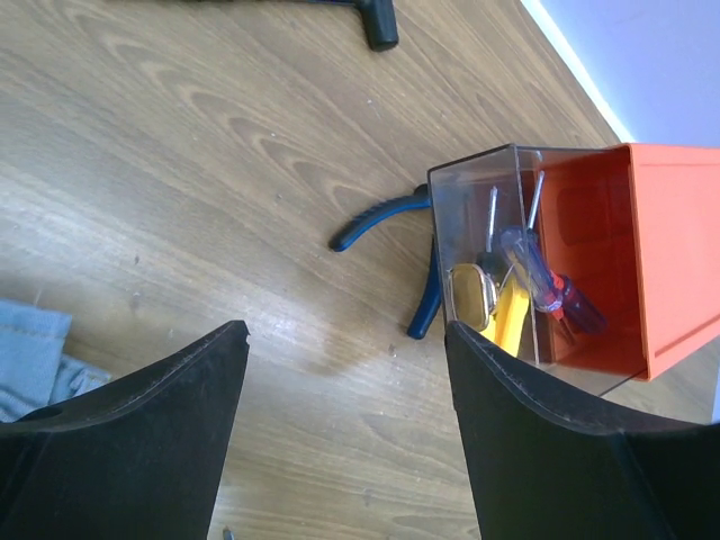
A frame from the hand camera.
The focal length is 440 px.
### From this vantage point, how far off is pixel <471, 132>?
41.7 centimeters

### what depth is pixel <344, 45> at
33.6 centimeters

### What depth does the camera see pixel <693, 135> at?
57.8 centimeters

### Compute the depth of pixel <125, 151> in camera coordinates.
24.9 centimeters

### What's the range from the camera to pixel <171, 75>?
26.3 centimeters

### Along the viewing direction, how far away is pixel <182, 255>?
26.6 centimeters

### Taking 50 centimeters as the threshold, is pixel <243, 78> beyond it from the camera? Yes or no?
no

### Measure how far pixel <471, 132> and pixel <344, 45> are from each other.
14.8 centimeters

